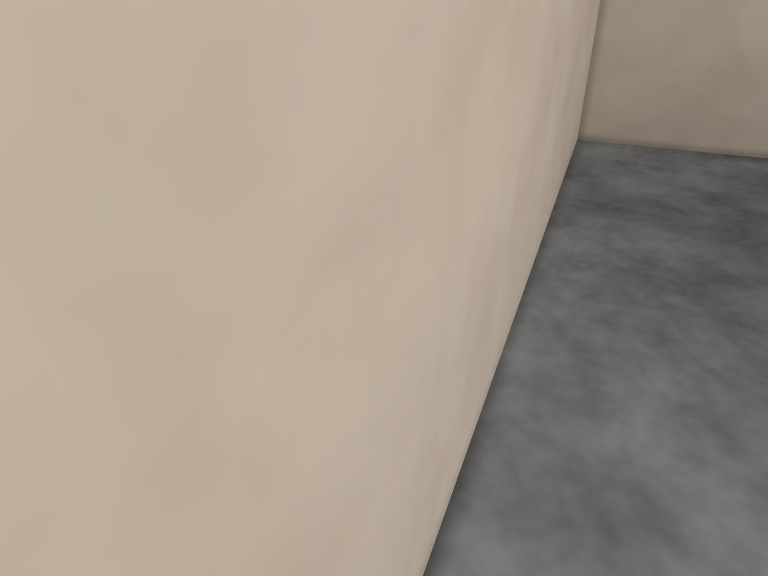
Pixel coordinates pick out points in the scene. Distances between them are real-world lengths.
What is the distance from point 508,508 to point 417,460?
412 millimetres

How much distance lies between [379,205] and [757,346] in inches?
55.52

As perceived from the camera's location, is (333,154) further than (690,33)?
No

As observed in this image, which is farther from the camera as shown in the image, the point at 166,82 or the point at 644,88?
the point at 644,88

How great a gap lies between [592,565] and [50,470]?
99.1 centimetres

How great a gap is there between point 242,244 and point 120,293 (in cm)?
7.8

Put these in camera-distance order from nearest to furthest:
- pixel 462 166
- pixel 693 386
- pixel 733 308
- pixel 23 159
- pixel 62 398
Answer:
1. pixel 23 159
2. pixel 62 398
3. pixel 462 166
4. pixel 693 386
5. pixel 733 308

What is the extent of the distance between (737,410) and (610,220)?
0.972 metres

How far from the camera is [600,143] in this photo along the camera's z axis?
9.265ft

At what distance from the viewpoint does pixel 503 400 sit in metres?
1.310

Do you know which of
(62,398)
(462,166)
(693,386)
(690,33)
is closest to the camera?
(62,398)

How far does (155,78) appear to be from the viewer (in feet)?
0.683

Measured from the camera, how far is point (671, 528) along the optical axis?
1.027 m

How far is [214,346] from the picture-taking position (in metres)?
0.274

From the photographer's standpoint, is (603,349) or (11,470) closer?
(11,470)

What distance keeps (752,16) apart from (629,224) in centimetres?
114.7

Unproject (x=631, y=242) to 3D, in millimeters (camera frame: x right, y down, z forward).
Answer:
(840, -154, 1946)

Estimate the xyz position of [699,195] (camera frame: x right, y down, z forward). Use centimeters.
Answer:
(124.9, -36.6, 227.0)

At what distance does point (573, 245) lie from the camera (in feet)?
6.346

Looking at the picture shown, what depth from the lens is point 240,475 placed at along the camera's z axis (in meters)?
0.320

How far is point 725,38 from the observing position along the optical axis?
2446 mm

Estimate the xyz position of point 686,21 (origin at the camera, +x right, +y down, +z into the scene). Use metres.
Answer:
(1.301, -1.146, 2.467)

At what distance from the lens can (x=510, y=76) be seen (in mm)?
862
